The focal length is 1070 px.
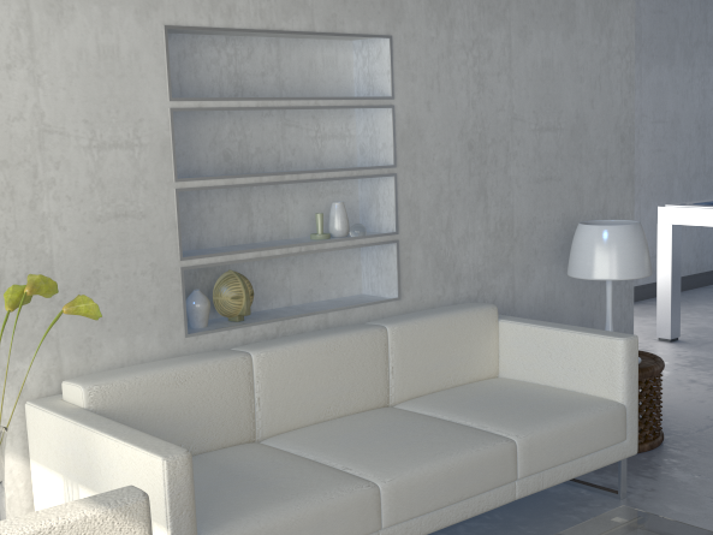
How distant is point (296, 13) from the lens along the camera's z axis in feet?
12.1

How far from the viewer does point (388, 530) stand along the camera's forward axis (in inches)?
119

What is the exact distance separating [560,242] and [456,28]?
1089 mm

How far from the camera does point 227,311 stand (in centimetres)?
370

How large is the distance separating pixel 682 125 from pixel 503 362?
14.9ft

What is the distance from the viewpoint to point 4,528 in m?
2.13

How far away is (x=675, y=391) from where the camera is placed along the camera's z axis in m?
5.19

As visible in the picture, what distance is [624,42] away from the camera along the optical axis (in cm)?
484

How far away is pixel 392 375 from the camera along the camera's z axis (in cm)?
378

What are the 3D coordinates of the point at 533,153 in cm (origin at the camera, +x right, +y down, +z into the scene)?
(75, -48, 450)

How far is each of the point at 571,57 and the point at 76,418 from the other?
2729 mm

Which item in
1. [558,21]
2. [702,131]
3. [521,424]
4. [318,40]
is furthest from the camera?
[702,131]

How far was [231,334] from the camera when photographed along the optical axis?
11.9 feet

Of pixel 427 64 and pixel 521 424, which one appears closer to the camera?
pixel 521 424

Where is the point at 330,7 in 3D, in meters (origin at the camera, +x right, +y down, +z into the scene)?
(-0.09, -0.90, 3.77)

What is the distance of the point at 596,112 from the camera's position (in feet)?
15.6

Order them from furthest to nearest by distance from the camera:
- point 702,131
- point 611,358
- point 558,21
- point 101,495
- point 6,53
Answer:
point 702,131 > point 558,21 > point 611,358 > point 6,53 > point 101,495

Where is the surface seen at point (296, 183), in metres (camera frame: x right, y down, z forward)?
(-0.22, -0.31, 4.00)

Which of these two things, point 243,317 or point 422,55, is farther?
point 422,55

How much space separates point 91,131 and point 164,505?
124 cm

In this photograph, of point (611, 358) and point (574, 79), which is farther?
point (574, 79)

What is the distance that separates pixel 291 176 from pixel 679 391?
252 cm

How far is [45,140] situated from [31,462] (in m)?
0.94
